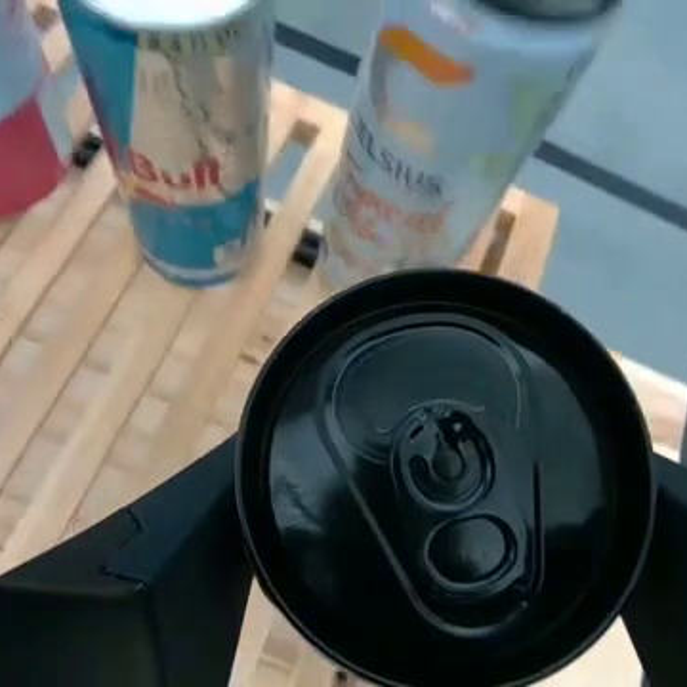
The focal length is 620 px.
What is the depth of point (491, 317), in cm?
9.0
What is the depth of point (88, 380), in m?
0.234
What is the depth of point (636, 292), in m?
1.553
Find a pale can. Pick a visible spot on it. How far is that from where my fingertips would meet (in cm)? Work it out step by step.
Where the fingertips would meet: at (432, 452), depth ≈ 10.9 cm
Pale can: at (474, 65), depth ≈ 13.8 cm
Ahead = object depth − fingertip depth = 13.8 − 10.9 = 2.9 cm
Right of the fingertips ≈ 1.2 cm
Down from the fingertips ≈ -8.2 cm
Straight-line distance = √(ahead² + right² + down²) = √(2.9² + 1.2² + (-8.2)²) = 8.8 cm
